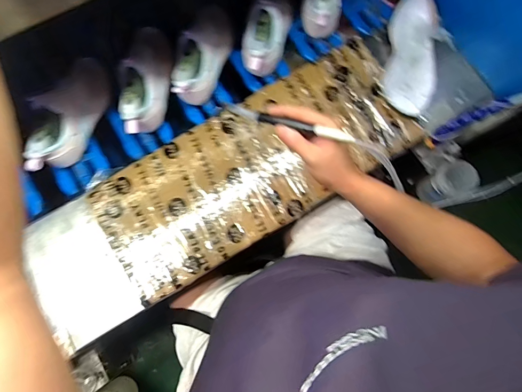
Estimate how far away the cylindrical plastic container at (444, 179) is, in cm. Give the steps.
Edges: (416, 189), (477, 172)
Physical size across the view: about 14.1 cm
Size in the image = sqrt((477 - 416)^2 + (189 - 172)^2) = 63 px
Focal length: about 330 px
Distance = focal length * physical size / size in the image = 330 * 14.1 / 63 = 73.9 cm
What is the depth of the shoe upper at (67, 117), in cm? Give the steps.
Edges: (75, 61), (75, 164)
Physical size across the view: about 19.2 cm
Size in the image = 164 - 61 = 103 px
Distance = focal length * physical size / size in the image = 330 * 19.2 / 103 = 61.5 cm
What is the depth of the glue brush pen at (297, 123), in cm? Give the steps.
Edges: (226, 109), (358, 140)
Physical size across the view: about 17.7 cm
Size in the image = sqrt((358 - 226)^2 + (140 - 109)^2) = 136 px
Distance = focal length * physical size / size in the image = 330 * 17.7 / 136 = 42.9 cm
